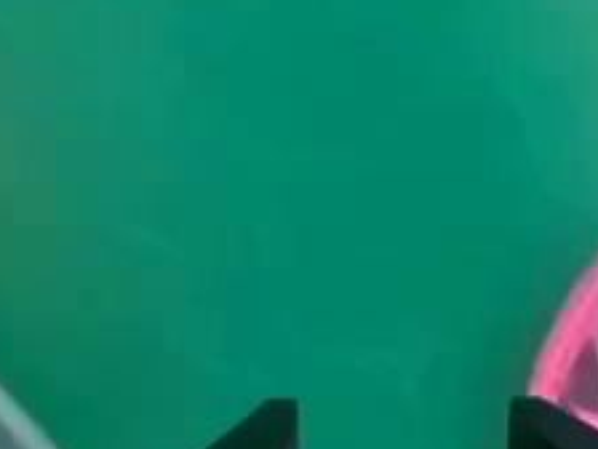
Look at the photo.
Prompt: Along the viewing direction, how far away is pixel (212,236)?
Response: Approximately 18.4 cm

Prompt: In this image, which is closer: pixel (230,65) or pixel (500,129)?
Response: Pixel (230,65)

Prompt: What's the depth to pixel (132,81)?
Response: Approximately 17.8 cm

Prompt: Estimate the true distance between pixel (500,129) and pixel (505,372).
Response: Approximately 6.3 cm

Prompt: Report the depth value at pixel (505,372).
Response: Approximately 22.2 cm

Prompt: What's the depth to pixel (54,338)?
Response: Approximately 16.7 cm

